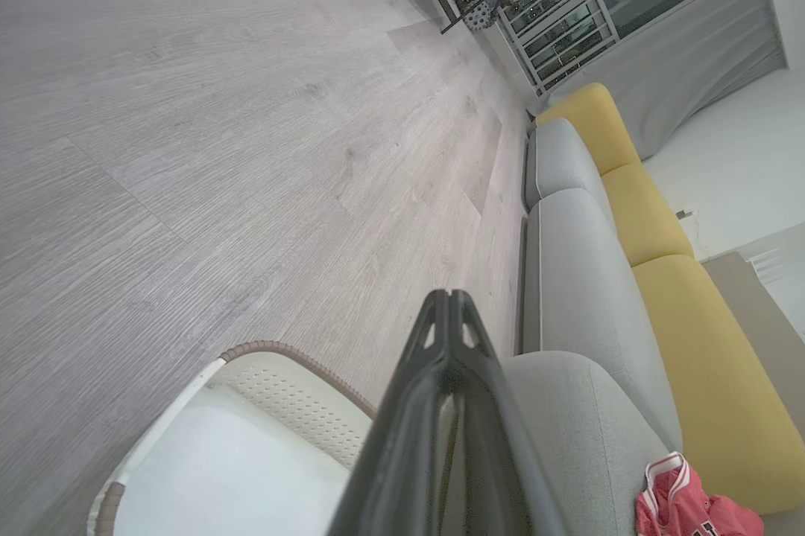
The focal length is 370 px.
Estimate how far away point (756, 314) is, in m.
1.661
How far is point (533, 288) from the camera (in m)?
1.337
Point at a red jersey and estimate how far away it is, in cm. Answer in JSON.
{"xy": [677, 512], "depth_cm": 46.8}
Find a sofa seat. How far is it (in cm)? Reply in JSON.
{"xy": [744, 447], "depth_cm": 108.7}
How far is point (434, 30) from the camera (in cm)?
193.8
